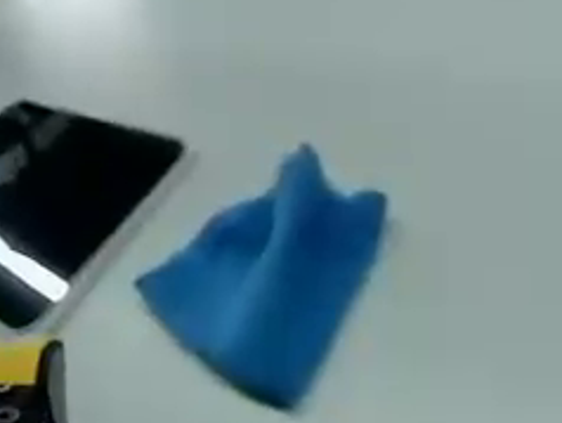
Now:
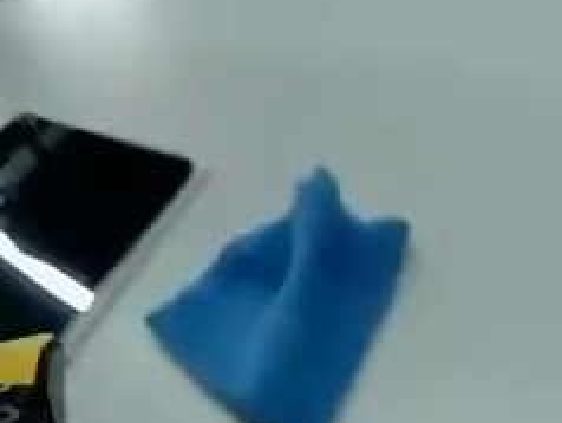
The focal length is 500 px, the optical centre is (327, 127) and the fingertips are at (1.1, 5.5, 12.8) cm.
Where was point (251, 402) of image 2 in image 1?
[232, 361]
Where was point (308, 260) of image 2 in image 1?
[288, 230]
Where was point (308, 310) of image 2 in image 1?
[288, 276]
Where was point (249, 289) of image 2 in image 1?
[232, 256]
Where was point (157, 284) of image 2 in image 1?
[145, 254]
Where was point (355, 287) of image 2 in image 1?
[336, 257]
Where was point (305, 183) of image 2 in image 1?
[289, 160]
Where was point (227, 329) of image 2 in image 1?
[211, 293]
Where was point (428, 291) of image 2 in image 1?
[410, 265]
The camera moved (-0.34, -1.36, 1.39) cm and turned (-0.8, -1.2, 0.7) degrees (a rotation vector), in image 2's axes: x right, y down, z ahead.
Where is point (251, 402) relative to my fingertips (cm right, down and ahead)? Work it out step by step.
Same point in image 1: (232, 361)
Lens distortion: too large to triangulate
Estimated depth: about 16.0 cm
Right of the camera: about -2.7 cm
Down from the camera: about 10.0 cm
Offset = (right, down, depth) - fingertips = (-2.7, 10.0, 16.0) - (1.1, 5.5, 12.8) = (-3.8, 4.5, 3.2) cm
Between the fingers? no
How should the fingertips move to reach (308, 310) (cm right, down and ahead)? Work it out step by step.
Same point in image 1: (288, 276)
Lens distortion: too large to triangulate
Estimated depth: about 18.8 cm
Right of the camera: about -0.7 cm
Down from the camera: about 7.2 cm
Offset = (right, down, depth) - fingertips = (-0.7, 7.2, 18.8) - (1.1, 5.5, 12.8) = (-1.8, 1.7, 6.0) cm
Between the fingers? no
